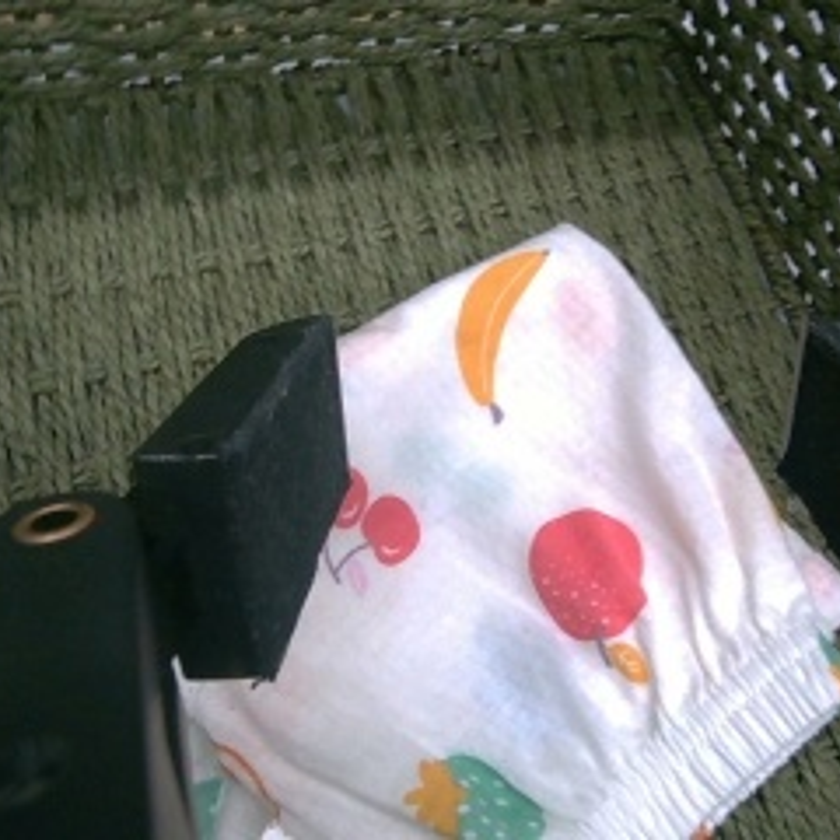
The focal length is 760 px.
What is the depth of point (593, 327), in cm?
19.7
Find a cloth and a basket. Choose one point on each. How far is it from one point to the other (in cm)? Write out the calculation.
Cloth: pixel (558, 673), depth ≈ 16.6 cm
Basket: pixel (110, 180), depth ≈ 21.0 cm
Gap across the image ≈ 17.4 cm
Depth gap = 21.0 - 16.6 = 4.4 cm
Distance = √(gap across the image² + depth gap²) = √(17.4² + 4.4²) = 17.9 cm
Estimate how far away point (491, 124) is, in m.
0.243
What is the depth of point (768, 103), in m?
0.230
